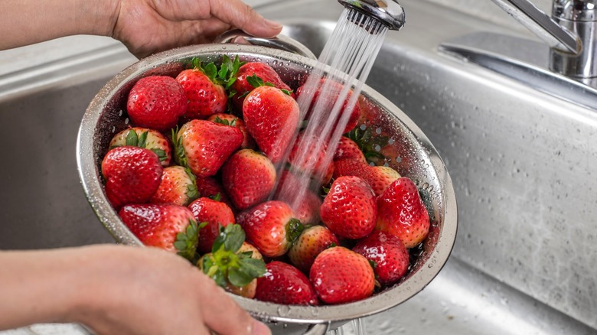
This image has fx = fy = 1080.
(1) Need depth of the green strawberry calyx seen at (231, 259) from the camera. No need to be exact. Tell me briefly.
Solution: It's roughly 26 inches from the lens.
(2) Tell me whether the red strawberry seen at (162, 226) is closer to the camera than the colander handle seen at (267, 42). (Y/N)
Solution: Y.
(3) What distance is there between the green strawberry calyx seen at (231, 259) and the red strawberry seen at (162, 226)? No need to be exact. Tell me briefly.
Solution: Just about 2 inches.
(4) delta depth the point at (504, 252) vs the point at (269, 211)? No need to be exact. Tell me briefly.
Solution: Around 10 inches, I think.
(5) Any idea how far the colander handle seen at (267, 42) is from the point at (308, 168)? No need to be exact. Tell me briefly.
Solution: I get 7 inches.
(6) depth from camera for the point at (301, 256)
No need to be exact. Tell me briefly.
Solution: 28 inches, roughly.
